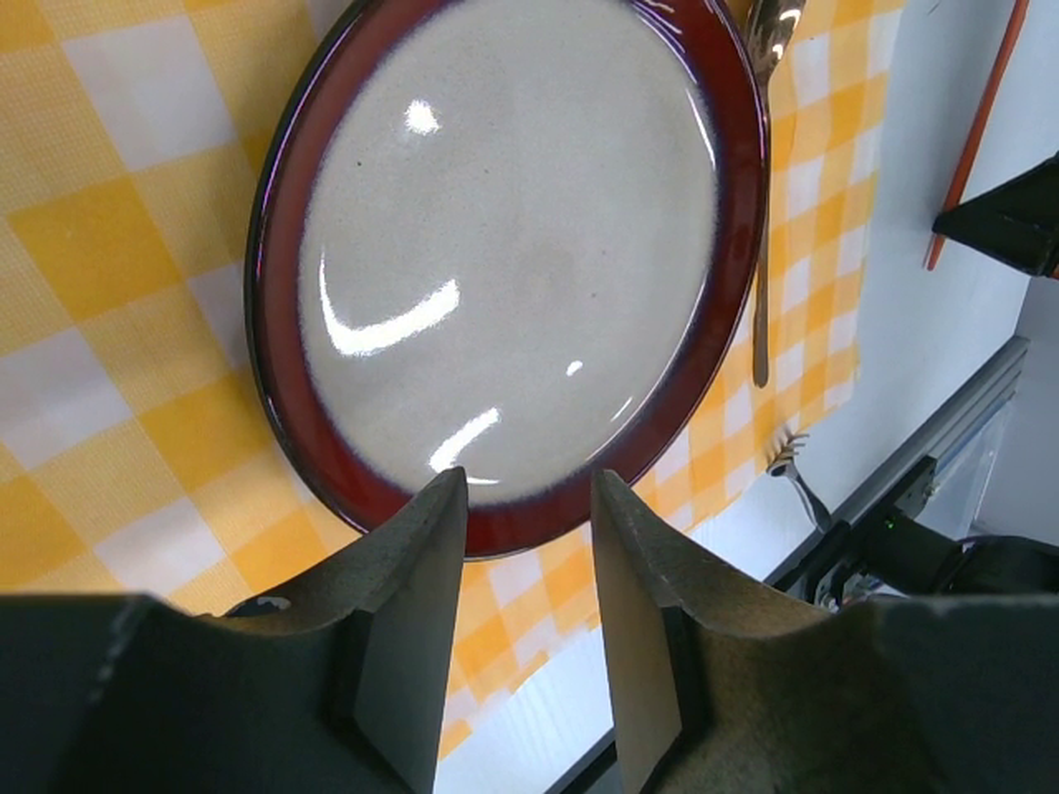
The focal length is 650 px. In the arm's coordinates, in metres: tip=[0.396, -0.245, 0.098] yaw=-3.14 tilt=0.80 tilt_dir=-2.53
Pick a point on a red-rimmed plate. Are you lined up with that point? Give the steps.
Red-rimmed plate: at (508, 207)
Spot straight below the gripper: (383, 387)
Gap right in the picture ≈ 0.047 m
Gap up in the picture ≈ 0.048 m
Picture right, in the arm's axes = (cos(yaw), sin(yaw)) = (cos(-3.14), sin(-3.14)) = (-1.000, -0.002)
Picture up, in the arm's axes = (-sin(yaw), cos(yaw)) = (0.002, -1.000)
Move = gap right × picture right + gap up × picture up = 0.047 × (-1.000, -0.002) + 0.048 × (0.002, -1.000) = (-0.047, -0.048) m
Target = tip + move = (0.396, -0.245) + (-0.047, -0.048) = (0.349, -0.293) m
Length of the move = √((-0.047)² + (-0.048)²) = 0.067 m
Lined up (within 0.02 m)? 0.067 ≥ 0.02, so no
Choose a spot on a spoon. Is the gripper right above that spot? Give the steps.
Spoon: at (763, 48)
Spot straight below the gripper: (383, 387)
Gap right in the picture ≈ 0.162 m
Gap up in the picture ≈ 0.095 m
Picture right, in the arm's axes = (cos(yaw), sin(yaw)) = (cos(-3.14), sin(-3.14)) = (-1.000, -0.002)
Picture up, in the arm's axes = (-sin(yaw), cos(yaw)) = (0.002, -1.000)
Move = gap right × picture right + gap up × picture up = 0.162 × (-1.000, -0.002) + 0.095 × (0.002, -1.000) = (-0.162, -0.095) m
Target = tip + move = (0.396, -0.245) + (-0.162, -0.095) = (0.234, -0.340) m
Length of the move = √((-0.162)² + (-0.095)²) = 0.188 m
Lined up (within 0.02 m)? 0.188 ≥ 0.02, so no
